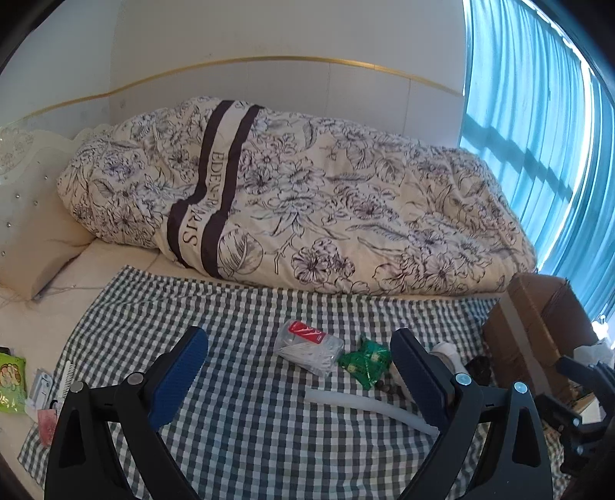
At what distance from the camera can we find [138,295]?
16.02 inches

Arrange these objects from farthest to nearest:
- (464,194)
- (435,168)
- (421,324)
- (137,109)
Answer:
(137,109) > (435,168) > (464,194) > (421,324)

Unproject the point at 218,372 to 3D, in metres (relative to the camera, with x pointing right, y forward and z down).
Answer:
(-0.121, 0.319, 0.163)

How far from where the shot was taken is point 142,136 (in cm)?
57.2

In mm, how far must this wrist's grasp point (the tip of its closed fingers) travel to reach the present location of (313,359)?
204

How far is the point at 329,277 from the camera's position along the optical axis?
435 millimetres

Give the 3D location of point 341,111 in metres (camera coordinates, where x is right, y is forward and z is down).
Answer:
(0.204, 0.950, -0.725)

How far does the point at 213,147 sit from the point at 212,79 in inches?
26.36

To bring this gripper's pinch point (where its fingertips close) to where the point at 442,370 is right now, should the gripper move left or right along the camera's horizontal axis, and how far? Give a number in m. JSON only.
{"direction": "right", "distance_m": 0.056}

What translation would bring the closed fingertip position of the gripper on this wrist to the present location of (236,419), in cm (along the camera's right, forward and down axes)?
(-8.2, 13.0, 17.4)

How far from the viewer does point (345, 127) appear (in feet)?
2.20

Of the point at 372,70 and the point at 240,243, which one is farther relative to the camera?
the point at 372,70

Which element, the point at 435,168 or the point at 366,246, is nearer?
the point at 366,246

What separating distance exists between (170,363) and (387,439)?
306 millimetres

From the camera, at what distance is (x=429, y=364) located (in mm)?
78

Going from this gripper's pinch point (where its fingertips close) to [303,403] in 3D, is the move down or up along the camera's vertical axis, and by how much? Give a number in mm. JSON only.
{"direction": "down", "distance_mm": 158}

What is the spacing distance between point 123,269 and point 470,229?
0.87m

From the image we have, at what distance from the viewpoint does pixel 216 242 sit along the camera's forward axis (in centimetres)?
43.6

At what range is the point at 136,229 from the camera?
0.47 meters

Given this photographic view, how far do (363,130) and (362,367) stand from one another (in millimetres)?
689

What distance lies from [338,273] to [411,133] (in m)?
1.00

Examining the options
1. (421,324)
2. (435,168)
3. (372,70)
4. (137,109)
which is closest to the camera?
(421,324)

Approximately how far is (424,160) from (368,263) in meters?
0.44

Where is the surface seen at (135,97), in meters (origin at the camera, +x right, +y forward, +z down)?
(-0.956, 0.879, -0.978)

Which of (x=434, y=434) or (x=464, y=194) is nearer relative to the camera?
(x=434, y=434)

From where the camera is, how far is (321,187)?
0.61 metres

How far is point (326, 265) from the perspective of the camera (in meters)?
0.44
